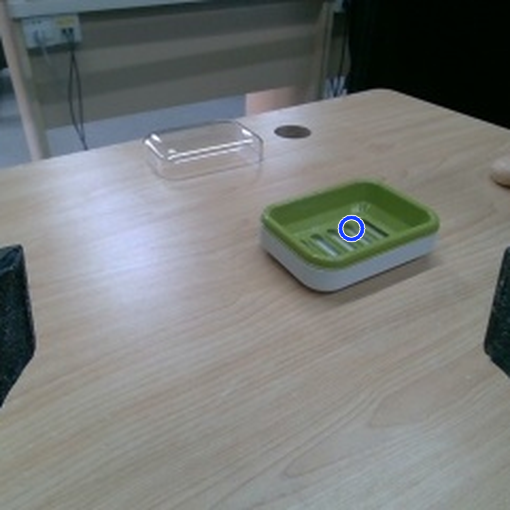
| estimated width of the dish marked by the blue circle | 134 millimetres. |
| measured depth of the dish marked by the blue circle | 400 millimetres. |
